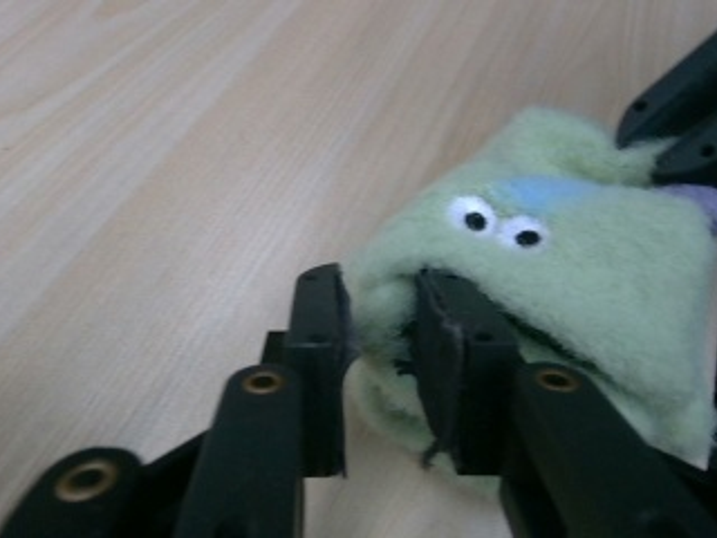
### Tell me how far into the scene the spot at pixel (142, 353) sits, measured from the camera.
I'd say 13.3 cm.

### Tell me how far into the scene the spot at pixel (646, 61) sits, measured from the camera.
I'd say 22.0 cm.

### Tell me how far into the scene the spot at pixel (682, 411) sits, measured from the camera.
I'd say 7.9 cm.

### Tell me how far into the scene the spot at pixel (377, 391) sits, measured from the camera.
I'd say 11.2 cm.

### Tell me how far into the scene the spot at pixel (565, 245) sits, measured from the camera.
I'd say 8.9 cm.

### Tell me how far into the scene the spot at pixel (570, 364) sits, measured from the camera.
I'd say 8.3 cm.

